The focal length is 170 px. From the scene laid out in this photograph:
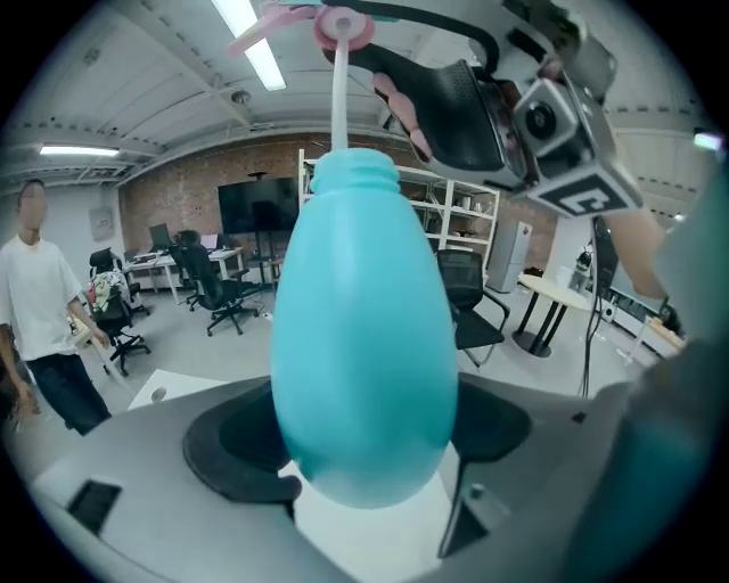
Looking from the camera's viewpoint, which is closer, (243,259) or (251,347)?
(251,347)

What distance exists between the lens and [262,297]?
97.32 inches

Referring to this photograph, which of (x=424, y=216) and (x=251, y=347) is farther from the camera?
(x=424, y=216)

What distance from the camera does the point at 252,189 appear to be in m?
1.882

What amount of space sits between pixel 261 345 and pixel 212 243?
203.0cm

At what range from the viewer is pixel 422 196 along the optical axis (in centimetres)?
259.7

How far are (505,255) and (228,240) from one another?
5.123 m

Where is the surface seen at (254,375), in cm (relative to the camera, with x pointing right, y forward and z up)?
(-91.5, 122.6, -70.5)

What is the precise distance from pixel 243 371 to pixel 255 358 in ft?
0.601

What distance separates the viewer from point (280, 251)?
2.645 meters

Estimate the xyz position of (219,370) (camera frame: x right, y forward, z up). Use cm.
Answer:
(-128.2, 118.8, -70.5)

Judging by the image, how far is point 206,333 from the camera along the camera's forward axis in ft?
5.220

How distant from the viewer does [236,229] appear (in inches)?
81.20

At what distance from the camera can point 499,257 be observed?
2.964m

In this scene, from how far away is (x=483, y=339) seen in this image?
1090mm

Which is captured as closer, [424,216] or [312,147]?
[312,147]

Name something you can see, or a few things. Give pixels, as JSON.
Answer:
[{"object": "white dip tube", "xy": [338, 98]}]

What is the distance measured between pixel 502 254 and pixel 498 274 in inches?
17.21
